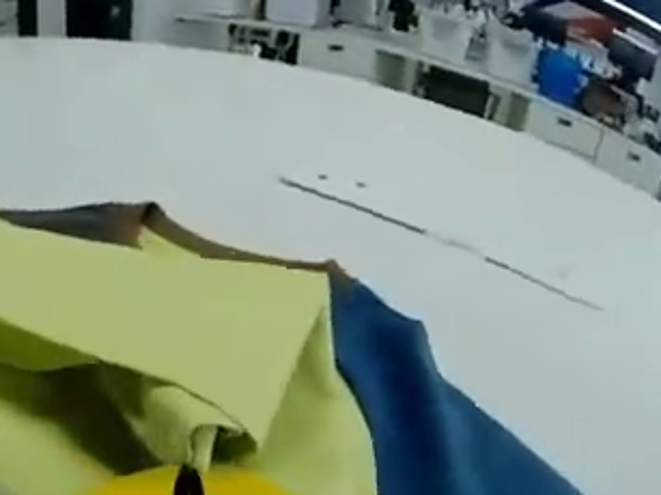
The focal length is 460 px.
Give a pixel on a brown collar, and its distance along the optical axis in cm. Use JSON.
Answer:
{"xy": [136, 218], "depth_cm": 26.9}

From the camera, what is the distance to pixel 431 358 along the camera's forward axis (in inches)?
8.67

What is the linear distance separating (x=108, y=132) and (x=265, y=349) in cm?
36.2

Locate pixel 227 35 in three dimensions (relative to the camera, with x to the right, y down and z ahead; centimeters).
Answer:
(-67.1, -157.3, 305.2)

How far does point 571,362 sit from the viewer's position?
0.842 feet

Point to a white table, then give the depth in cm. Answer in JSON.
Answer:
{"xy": [50, 130], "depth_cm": 39.9}

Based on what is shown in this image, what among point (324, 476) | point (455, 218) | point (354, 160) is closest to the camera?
point (324, 476)

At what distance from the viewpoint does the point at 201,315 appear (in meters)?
0.167

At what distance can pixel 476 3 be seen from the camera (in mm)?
5357

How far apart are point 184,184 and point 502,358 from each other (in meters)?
0.261

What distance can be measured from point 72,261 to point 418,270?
21.5 centimetres

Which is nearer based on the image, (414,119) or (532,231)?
(532,231)

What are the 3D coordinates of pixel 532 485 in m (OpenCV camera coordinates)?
(0.098, 0.099, 0.169)

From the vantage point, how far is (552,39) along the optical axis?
4.757 metres

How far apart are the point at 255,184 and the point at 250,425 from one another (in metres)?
0.265

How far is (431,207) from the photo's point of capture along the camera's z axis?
40.2cm

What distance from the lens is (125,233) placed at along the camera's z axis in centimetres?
25.4

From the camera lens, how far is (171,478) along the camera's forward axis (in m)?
0.093

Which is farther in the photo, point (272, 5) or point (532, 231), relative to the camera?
point (272, 5)
